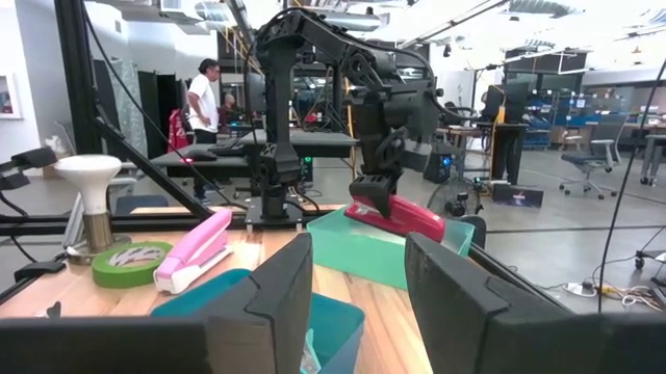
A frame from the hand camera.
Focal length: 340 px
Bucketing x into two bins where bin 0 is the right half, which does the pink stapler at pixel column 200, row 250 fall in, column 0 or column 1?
column 1

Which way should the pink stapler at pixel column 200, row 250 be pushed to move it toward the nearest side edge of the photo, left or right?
left

